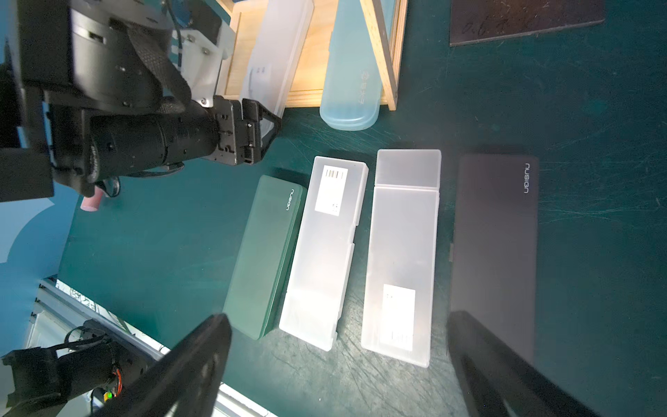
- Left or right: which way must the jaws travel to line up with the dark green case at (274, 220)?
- Left
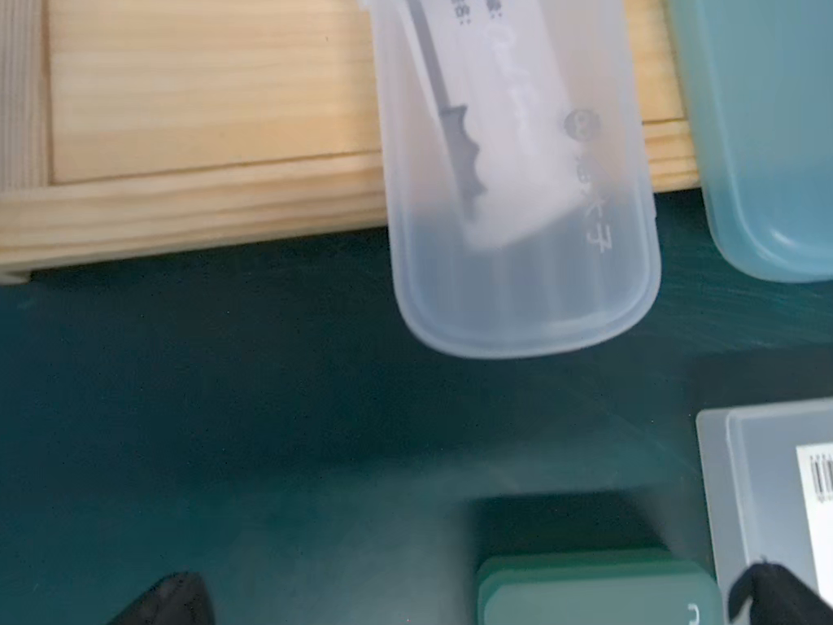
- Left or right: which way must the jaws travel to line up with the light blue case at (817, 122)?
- Right
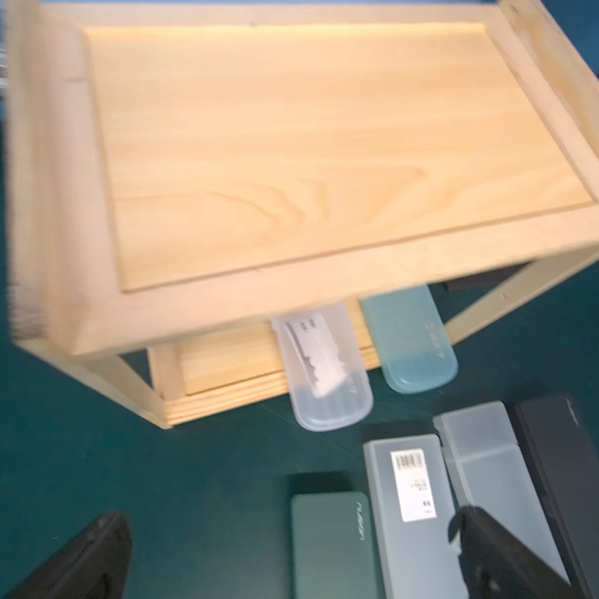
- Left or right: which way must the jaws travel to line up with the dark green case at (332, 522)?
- Right
